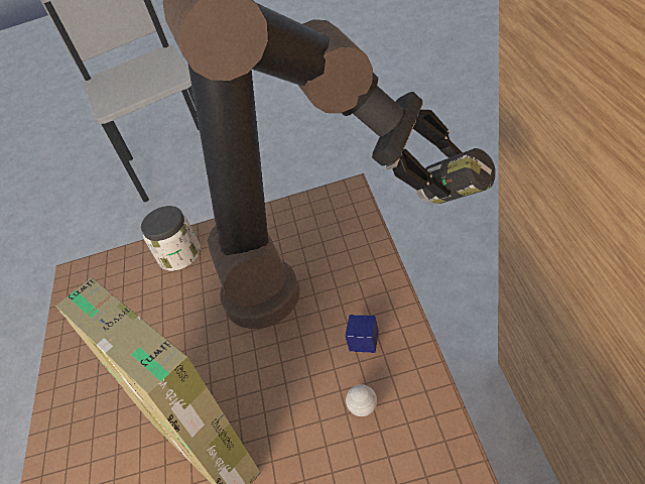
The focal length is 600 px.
### please estimate depth for the point at (234, 269)
No need to be exact.
about 89 cm

### From the camera's point of view, is the ball at pixel (361, 400) or the jar at pixel (461, 175) farther away?
the jar

### Estimate the extra distance from the camera to the point at (82, 14) compared with the box at pixel (159, 383). No need to be exact.
about 189 cm

### What's the distance to the point at (278, 236) from the camera position? No need to be exact.
about 113 cm

### Say the depth of the point at (257, 147). No need to be exact.
about 81 cm

### What is the distance between the camera and the point at (12, 299)? No need to be exact.
about 243 cm

### Estimate the distance from the camera to the point at (453, 183). No need to be exact.
about 98 cm

